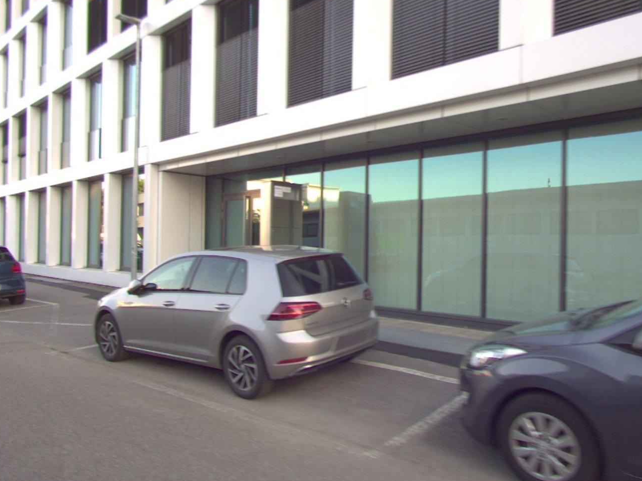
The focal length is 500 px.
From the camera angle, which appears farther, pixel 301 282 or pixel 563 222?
pixel 563 222

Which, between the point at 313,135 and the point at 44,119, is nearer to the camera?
the point at 313,135

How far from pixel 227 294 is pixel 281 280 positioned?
672mm

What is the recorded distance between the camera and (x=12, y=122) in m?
23.6

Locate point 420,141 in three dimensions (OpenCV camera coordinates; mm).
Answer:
(1823, -1763, 8969)

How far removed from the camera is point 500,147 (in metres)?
8.90

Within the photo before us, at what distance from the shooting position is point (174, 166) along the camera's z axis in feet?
43.2

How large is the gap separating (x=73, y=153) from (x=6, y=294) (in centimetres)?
742

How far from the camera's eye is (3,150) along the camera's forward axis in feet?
84.1

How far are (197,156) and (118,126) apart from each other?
15.8ft

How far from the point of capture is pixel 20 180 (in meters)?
22.4

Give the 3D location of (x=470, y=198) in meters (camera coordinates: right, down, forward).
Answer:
(8.71, -2.37, 28.32)

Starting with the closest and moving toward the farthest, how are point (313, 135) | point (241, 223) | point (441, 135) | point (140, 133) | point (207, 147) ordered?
point (441, 135) < point (313, 135) < point (207, 147) < point (140, 133) < point (241, 223)

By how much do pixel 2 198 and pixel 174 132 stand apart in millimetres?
16942

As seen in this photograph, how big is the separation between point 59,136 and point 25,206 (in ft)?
19.4

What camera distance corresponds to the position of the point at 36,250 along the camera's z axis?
71.1 ft

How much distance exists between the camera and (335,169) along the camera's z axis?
12.3 meters

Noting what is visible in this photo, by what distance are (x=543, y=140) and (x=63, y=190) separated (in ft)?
58.1

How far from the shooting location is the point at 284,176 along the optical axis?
11.9 meters

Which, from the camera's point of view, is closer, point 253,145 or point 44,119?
point 253,145

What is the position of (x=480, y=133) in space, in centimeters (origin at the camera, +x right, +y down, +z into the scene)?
(268, -175, 814)

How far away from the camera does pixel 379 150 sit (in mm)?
9730

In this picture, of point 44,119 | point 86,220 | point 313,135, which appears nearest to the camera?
point 313,135
